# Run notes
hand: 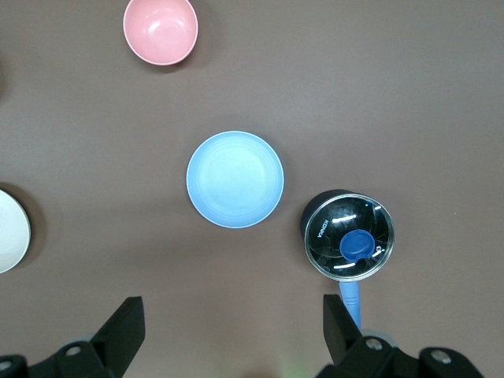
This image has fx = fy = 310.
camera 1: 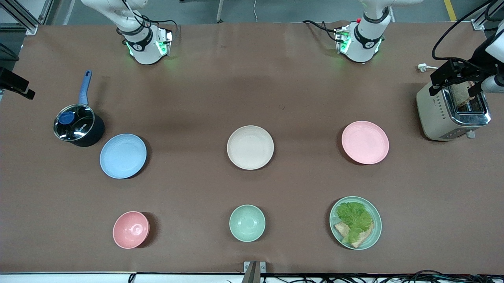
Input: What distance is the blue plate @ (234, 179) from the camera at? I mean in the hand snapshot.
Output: 64.2 cm
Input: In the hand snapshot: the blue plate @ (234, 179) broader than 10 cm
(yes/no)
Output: yes
